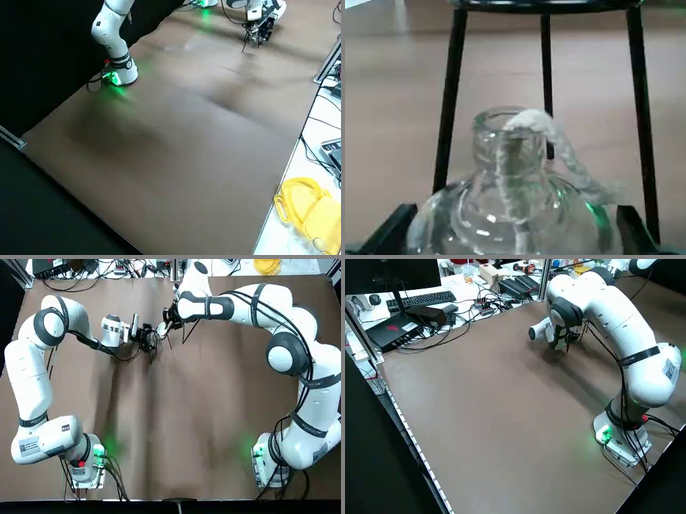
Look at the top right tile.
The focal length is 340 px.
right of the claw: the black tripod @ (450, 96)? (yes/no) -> no
